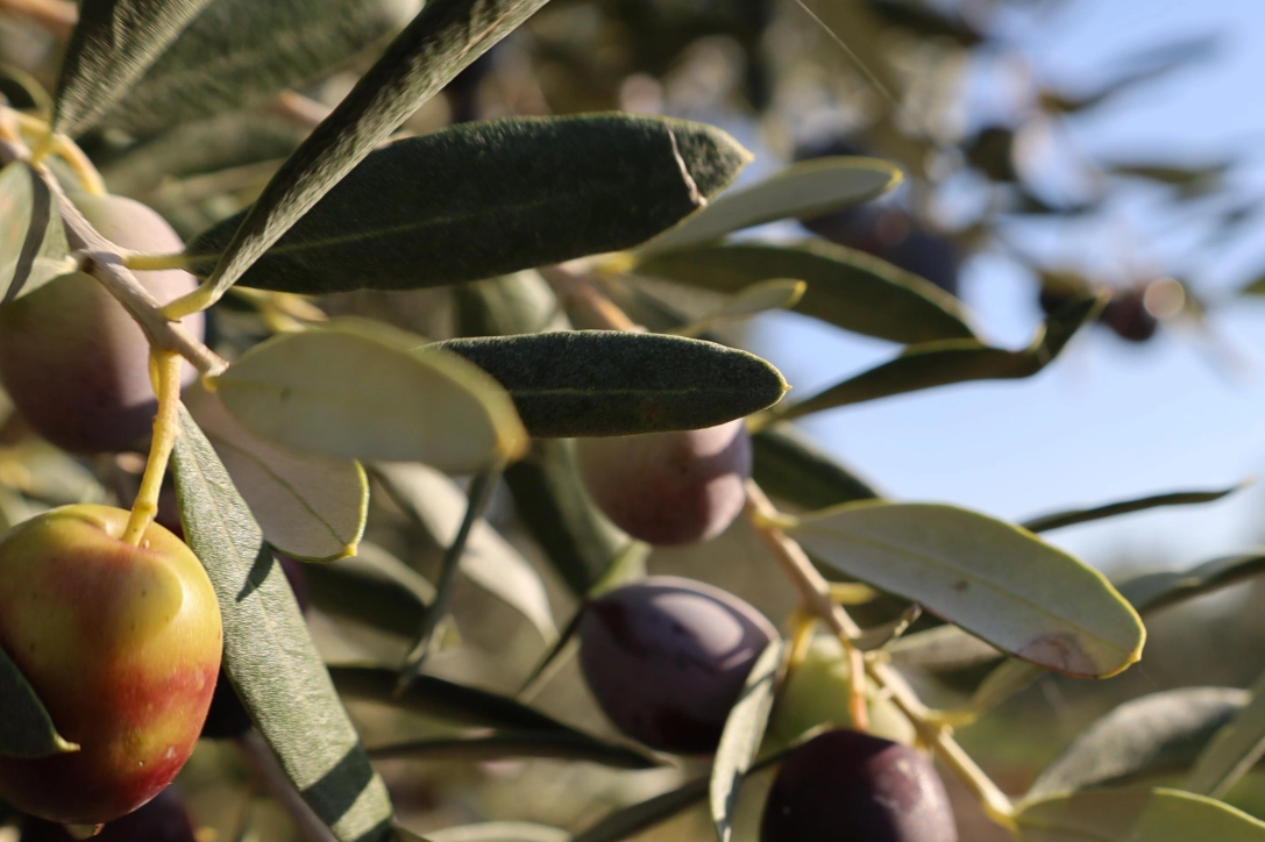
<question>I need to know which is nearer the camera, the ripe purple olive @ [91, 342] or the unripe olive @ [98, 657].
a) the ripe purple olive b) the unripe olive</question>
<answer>b</answer>
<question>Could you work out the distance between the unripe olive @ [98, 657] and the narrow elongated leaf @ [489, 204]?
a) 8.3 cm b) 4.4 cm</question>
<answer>b</answer>
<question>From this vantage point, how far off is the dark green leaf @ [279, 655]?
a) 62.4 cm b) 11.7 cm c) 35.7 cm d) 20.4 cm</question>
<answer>b</answer>
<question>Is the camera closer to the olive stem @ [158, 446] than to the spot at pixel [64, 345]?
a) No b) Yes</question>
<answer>b</answer>
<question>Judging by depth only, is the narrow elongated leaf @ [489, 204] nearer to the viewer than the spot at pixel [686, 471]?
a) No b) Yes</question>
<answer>b</answer>
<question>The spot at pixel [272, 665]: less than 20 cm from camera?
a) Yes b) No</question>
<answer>a</answer>
